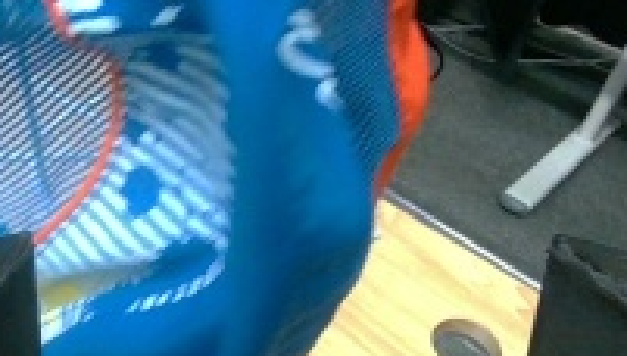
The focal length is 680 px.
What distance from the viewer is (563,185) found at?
1.683 meters

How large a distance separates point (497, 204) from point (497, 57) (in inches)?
23.75

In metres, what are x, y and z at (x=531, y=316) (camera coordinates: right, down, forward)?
(0.160, 0.104, 0.522)

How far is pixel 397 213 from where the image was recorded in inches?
23.07

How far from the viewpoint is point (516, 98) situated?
194.6 cm

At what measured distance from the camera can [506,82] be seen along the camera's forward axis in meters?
1.994

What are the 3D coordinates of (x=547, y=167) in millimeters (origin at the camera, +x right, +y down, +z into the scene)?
(533, -20, 1668)

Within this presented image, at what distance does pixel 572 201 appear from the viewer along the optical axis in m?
1.642

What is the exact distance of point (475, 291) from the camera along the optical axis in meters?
0.533

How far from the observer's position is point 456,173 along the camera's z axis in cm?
165.8

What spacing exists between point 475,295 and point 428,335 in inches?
2.33

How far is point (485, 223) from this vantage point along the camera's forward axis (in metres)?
1.539

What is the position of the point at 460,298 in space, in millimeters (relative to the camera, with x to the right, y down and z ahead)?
(109, 92, 525)

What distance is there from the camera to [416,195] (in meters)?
1.576

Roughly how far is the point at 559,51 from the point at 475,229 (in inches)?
33.58
